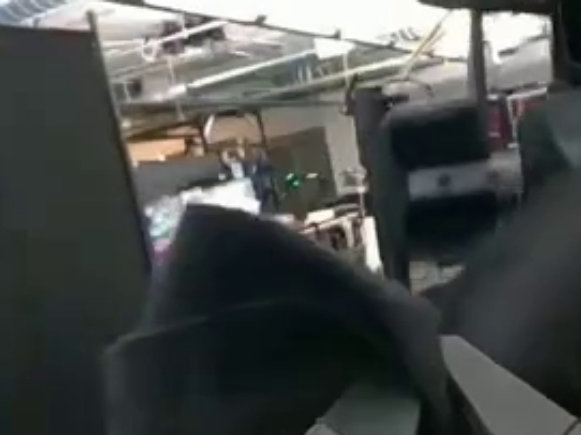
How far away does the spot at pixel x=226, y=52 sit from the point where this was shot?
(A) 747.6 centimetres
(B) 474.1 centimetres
B
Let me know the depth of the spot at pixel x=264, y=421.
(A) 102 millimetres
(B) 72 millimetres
A
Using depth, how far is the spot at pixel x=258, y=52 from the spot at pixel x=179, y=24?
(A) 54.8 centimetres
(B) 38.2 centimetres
A
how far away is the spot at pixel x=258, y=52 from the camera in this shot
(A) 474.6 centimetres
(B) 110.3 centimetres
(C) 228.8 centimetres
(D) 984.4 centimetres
A
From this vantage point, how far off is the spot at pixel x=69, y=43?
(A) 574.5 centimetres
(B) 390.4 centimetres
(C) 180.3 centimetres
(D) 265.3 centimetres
C
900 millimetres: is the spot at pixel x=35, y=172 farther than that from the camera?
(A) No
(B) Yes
B
